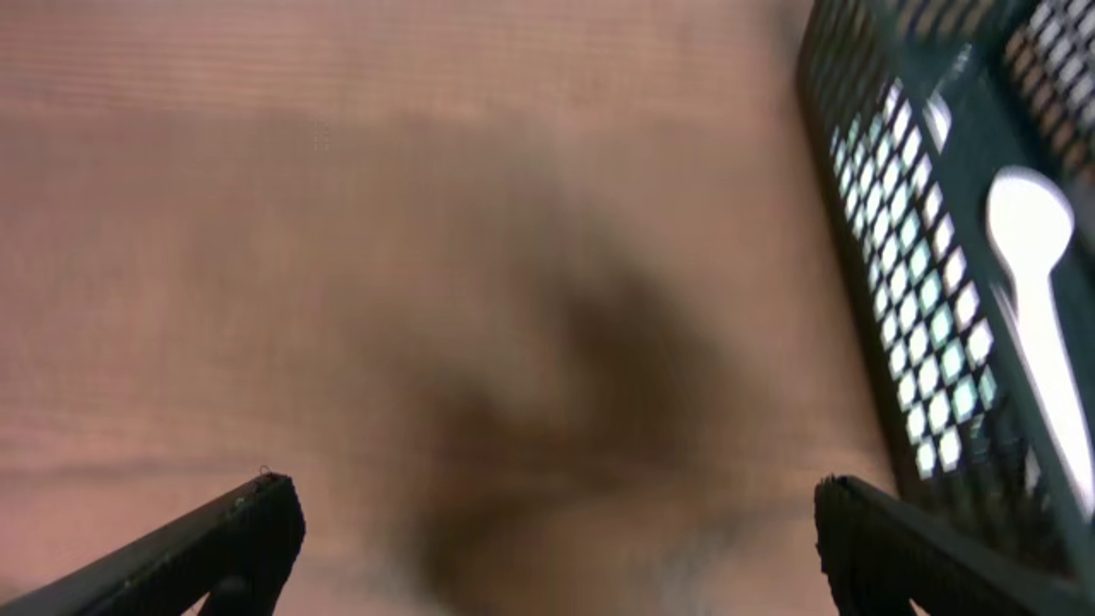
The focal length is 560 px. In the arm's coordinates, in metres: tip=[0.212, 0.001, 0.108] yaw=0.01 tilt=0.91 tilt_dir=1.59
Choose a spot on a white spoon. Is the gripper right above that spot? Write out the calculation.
White spoon: pixel (1029, 204)
Where the gripper would land: (551, 546)
Offset right in the picture ~ 0.219 m
Offset up in the picture ~ 0.144 m
Picture right, in the arm's axes = (cos(yaw), sin(yaw)) = (cos(0.01), sin(0.01)) = (1.000, 0.010)
Picture up, in the arm's axes = (-sin(yaw), cos(yaw)) = (-0.010, 1.000)
Move = offset right * picture right + offset up * picture up = 0.219 * (1.000, 0.010) + 0.144 * (-0.010, 1.000) = (0.218, 0.146) m
Goal = tip + move = (0.212, 0.001) + (0.218, 0.146) = (0.430, 0.147) m
Distance to move = sqrt(0.218**2 + 0.146**2) = 0.262 m
Lined up (within 0.02 m)? 0.262 >= 0.02, so no
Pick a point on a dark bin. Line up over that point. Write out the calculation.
Dark bin: pixel (948, 82)
Where the gripper would land: (551, 546)
Offset right in the picture ~ 0.213 m
Offset up in the picture ~ 0.229 m
Picture right, in the arm's axes = (cos(yaw), sin(yaw)) = (cos(0.01), sin(0.01)) = (1.000, 0.010)
Picture up, in the arm's axes = (-sin(yaw), cos(yaw)) = (-0.010, 1.000)
Move = offset right * picture right + offset up * picture up = 0.213 * (1.000, 0.010) + 0.229 * (-0.010, 1.000) = (0.211, 0.231) m
Goal = tip + move = (0.212, 0.001) + (0.211, 0.231) = (0.423, 0.232) m
Distance to move = sqrt(0.211**2 + 0.231**2) = 0.313 m
Lined up already (within 0.02 m)? 0.313 >= 0.02, so no
